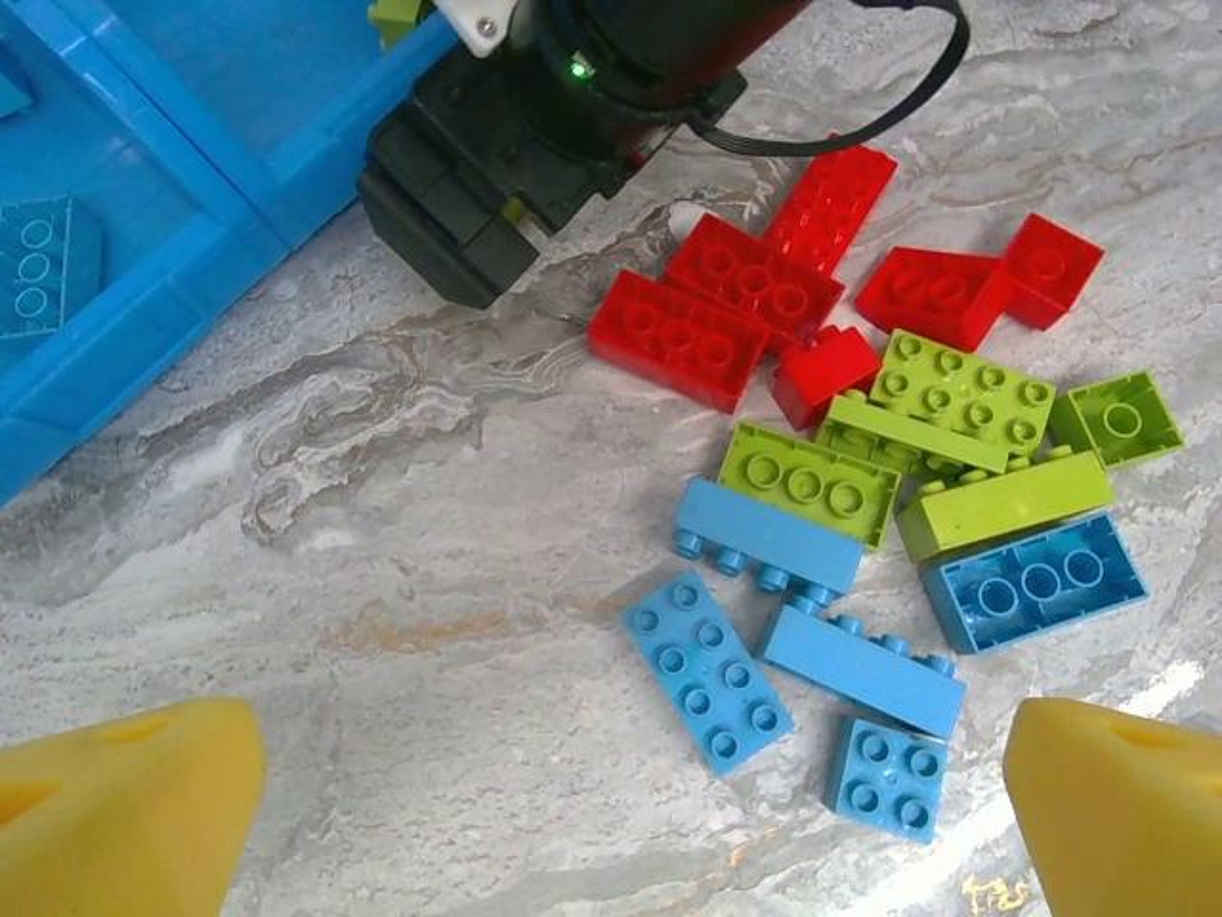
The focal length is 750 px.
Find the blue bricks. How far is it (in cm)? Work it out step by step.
Position in the image: (860, 673)
Edge pixels: (771, 625), (956, 716)
Size in the image = √((956 - 771)² + (716 - 625)²) = 206 px
True size ≈ 6.5 cm
Depth = focal length · true size / size in the image = 750 · 6.5 / 206 = 23.7 cm
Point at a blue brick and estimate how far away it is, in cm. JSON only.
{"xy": [39, 268], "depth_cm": 31.4}
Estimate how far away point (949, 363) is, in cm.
28.2
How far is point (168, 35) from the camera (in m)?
0.367
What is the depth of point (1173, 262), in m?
0.309
